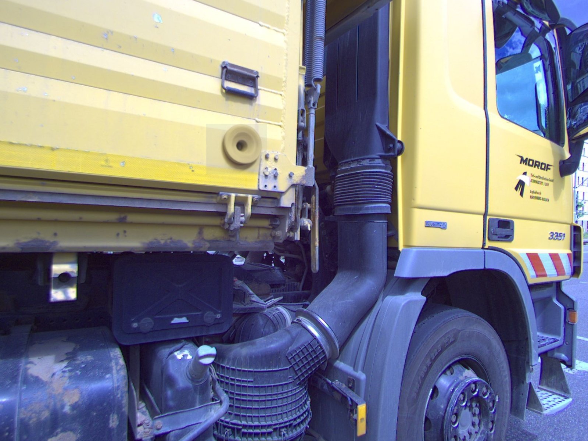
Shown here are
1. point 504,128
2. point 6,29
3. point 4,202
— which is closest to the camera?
point 4,202

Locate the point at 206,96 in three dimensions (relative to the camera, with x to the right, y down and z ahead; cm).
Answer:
(-28, -39, 116)

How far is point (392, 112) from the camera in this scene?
1.65 meters

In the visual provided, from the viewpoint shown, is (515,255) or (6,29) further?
(515,255)

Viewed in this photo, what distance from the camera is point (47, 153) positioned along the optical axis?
1121 mm

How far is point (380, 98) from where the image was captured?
5.60 feet

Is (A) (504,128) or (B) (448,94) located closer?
(B) (448,94)

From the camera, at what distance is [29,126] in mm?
1091

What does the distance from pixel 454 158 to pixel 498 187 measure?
1.84 feet

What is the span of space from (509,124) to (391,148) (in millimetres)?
983

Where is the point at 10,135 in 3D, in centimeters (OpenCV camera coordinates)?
(-86, -25, 105)

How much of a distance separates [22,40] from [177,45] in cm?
48

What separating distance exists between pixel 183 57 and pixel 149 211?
488mm

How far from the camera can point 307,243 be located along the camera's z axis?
2.25m

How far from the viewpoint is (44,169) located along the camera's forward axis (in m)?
1.10

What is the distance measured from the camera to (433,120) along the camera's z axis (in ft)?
4.89

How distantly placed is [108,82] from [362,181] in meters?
1.07

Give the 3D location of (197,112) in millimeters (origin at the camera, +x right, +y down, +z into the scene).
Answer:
(-295, -317, 1090)

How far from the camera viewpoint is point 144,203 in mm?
1007

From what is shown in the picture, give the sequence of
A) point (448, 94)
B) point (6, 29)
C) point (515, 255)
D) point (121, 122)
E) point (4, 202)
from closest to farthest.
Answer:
point (4, 202), point (6, 29), point (121, 122), point (448, 94), point (515, 255)

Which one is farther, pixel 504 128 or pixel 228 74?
pixel 504 128

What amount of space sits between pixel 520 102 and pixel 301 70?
144 cm

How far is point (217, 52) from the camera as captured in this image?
1.08m
